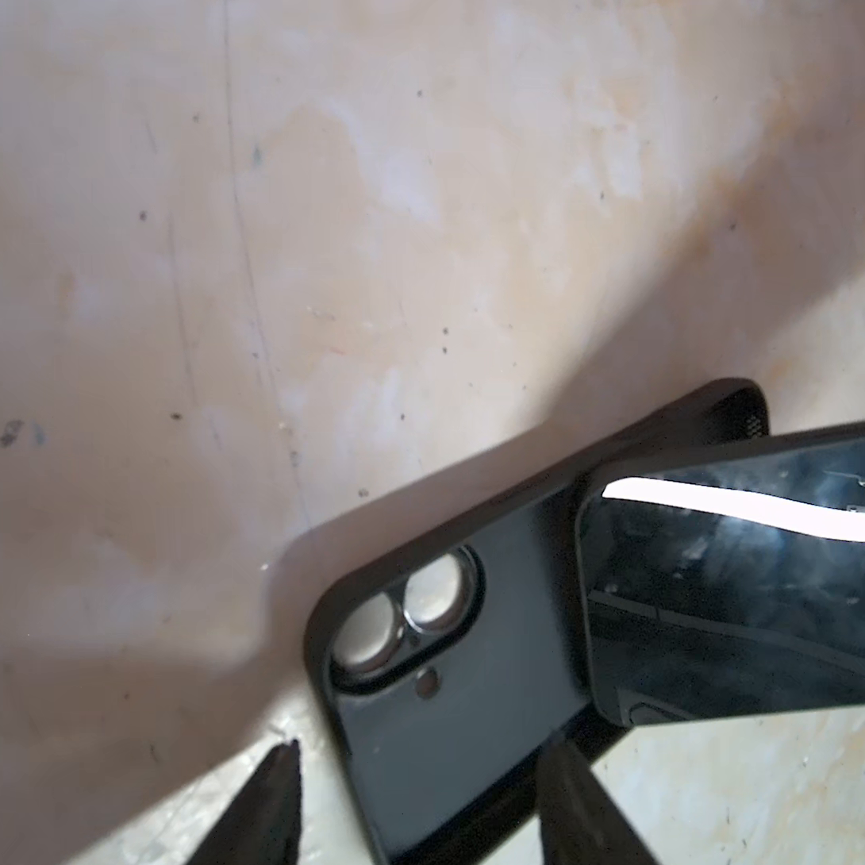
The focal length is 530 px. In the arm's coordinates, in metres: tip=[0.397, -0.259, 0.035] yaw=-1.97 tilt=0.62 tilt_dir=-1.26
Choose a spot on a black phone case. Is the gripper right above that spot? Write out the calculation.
Black phone case: at (438, 755)
Spot straight below the gripper: (365, 721)
Gap right in the image ≈ 0.018 m
Gap up in the image ≈ -0.013 m
Image right, in the arm's axes = (cos(yaw), sin(yaw)) = (cos(-1.97), sin(-1.97)) = (-0.389, -0.921)
Image up, in the arm's axes = (-sin(yaw), cos(yaw)) = (0.921, -0.389)
Move = gap right × image right + gap up × image up = 0.018 × (-0.389, -0.921) + (-0.013) × (0.921, -0.389) = (-0.019, -0.012) m
New position = tip + move = (0.397, -0.259) + (-0.019, -0.012) = (0.378, -0.271) m
Distance to move = √((-0.019)² + (-0.012)²) = 0.022 m
Lined up (within 0.02 m)? 0.022 ≥ 0.02, so no
